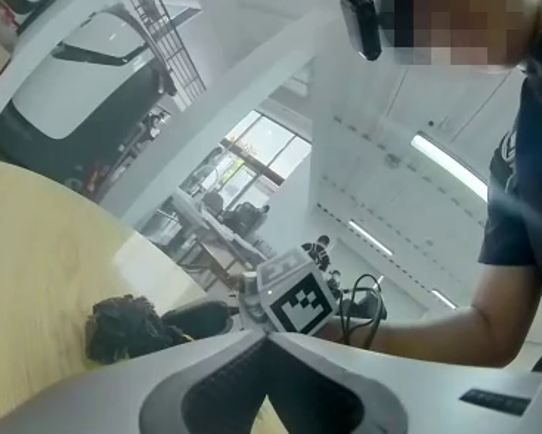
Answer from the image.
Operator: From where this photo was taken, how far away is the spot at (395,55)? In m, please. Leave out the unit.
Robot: 1.58
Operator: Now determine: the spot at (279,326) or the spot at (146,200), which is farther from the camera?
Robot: spot at (146,200)
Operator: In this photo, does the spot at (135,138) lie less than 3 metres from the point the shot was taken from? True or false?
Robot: True
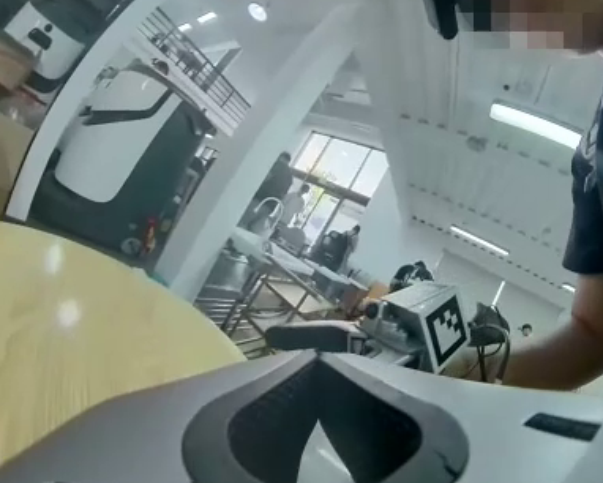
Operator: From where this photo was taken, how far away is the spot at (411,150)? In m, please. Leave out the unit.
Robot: 3.05
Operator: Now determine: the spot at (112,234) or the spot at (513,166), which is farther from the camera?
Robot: spot at (513,166)
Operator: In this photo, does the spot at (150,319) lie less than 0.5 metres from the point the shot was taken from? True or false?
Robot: True
